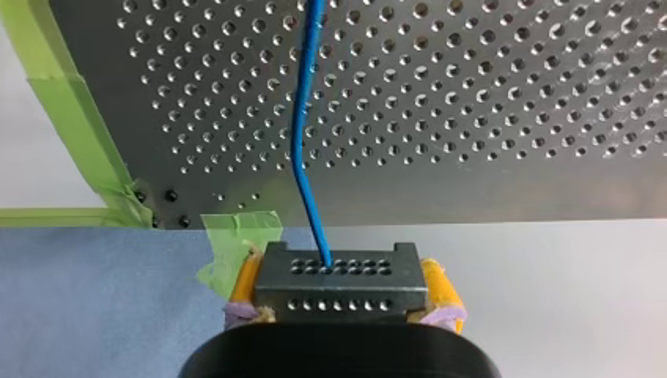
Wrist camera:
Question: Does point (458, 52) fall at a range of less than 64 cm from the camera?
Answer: Yep

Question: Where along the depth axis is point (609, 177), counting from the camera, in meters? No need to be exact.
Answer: Approx. 0.35 m

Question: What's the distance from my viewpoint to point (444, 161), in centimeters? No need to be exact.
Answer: Approx. 35 cm

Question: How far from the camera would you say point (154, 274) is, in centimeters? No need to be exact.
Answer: Approx. 57 cm

